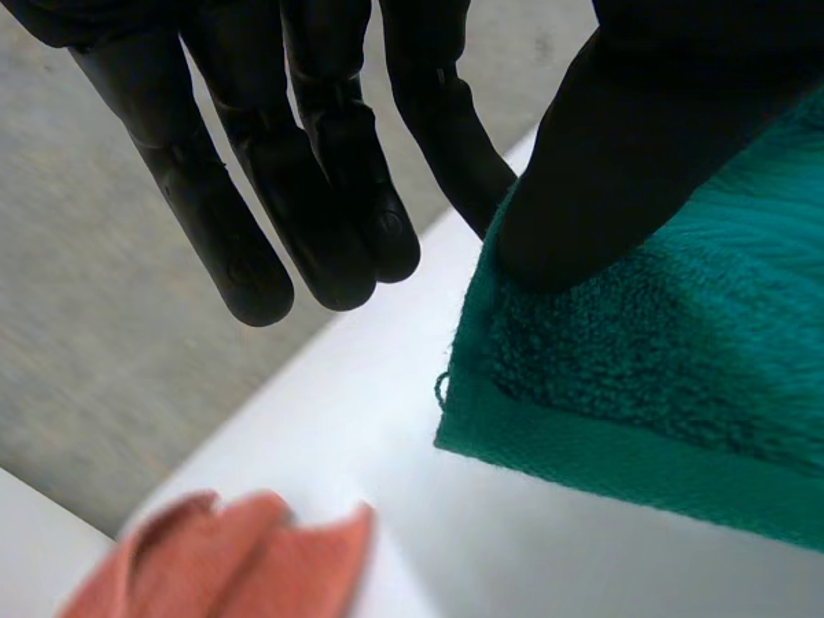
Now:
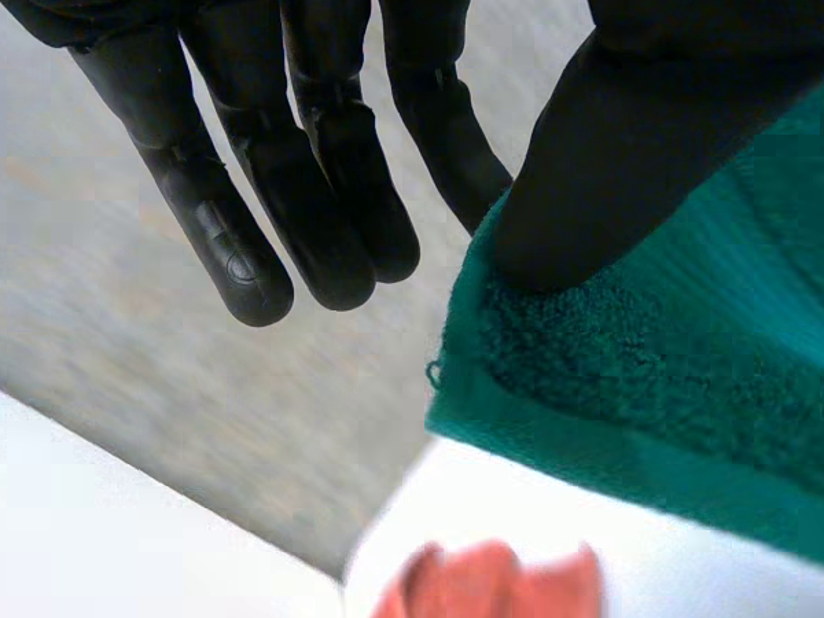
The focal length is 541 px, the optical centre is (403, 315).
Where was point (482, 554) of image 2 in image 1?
[246, 505]
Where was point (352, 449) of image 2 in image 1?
[154, 384]
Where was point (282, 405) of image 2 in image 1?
[70, 317]
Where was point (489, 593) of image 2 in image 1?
[237, 549]
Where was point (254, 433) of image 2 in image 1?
[27, 345]
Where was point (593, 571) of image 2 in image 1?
[363, 533]
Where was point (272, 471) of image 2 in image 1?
[45, 396]
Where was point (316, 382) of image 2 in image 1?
[120, 296]
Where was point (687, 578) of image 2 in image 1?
[460, 542]
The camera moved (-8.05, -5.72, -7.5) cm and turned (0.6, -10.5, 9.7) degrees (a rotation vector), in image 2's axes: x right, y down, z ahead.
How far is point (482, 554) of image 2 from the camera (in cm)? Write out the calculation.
In image 1: (246, 505)
Lens distortion: small
With the camera's turn undone = (246, 505) rotated by (-0.6, 10.5, -9.7) degrees = (382, 521)
Shift in x = 382 − 482 = -100 px
Pixels from centre = 382 − 403 = -21 px
Depth = (focal length × move right − pixels from centre × move ahead) / shift = (541 × (-8.05) − (-21) × (-7.5)) / (-100) = (-4355.05 − 157.5) / (-100) = -4512.55 / (-100) = 45.1 cm
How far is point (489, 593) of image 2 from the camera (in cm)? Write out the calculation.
In image 1: (237, 549)
Lens distortion: small
With the camera's turn undone = (237, 549) rotated by (-0.6, 10.5, -9.7) degrees = (380, 564)
Shift in x = 380 − 489 = -109 px
Pixels from centre = 380 − 403 = -23 px
Depth = (focal length × move right − pixels from centre × move ahead) / shift = (541 × (-8.05) − (-23) × (-7.5)) / (-109) = (-4355.05 − 172.5) / (-109) = -4527.55 / (-109) = 41.5 cm
